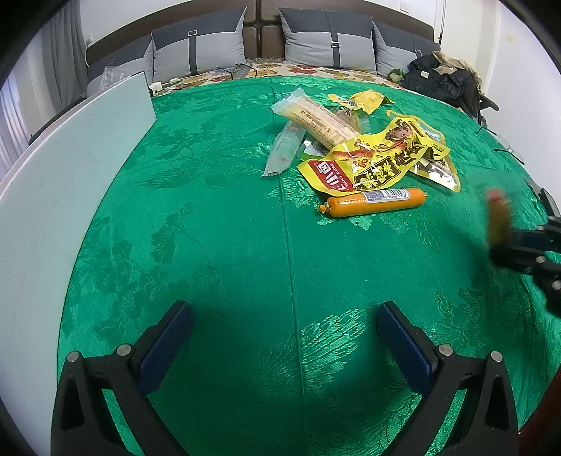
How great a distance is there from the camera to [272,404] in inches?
3.39

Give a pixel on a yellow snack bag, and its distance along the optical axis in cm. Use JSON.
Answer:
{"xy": [379, 158], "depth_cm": 16.8}

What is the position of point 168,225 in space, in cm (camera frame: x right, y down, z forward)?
(-9.0, -1.2, 15.2)

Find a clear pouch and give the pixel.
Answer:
[284,151]

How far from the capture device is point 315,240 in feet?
0.473

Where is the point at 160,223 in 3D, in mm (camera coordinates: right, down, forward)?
(-99, -14, 154)

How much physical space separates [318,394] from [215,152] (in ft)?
0.756

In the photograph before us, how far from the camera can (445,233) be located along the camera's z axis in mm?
148

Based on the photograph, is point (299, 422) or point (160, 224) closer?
point (299, 422)

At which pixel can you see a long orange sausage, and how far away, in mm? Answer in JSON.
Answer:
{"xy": [372, 202], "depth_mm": 148}

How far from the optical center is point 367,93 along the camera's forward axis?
0.303 metres

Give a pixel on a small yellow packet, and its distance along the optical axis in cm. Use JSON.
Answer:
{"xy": [365, 100], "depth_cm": 28.0}

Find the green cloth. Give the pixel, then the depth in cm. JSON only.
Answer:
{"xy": [228, 246], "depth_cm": 14.2}

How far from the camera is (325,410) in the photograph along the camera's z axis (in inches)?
3.28

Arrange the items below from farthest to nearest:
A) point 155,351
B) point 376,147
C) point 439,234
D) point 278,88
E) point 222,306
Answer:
point 278,88 > point 376,147 > point 439,234 > point 222,306 > point 155,351

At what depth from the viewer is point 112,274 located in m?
0.126

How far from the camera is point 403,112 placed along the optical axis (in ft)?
1.040

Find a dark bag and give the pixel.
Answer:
(442, 81)

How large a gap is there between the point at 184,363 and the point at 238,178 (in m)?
0.150

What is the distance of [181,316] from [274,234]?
0.262 ft

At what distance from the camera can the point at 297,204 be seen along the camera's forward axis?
163 mm

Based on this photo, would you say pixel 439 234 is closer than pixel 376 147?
Yes

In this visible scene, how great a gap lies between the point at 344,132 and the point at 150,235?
0.194 metres
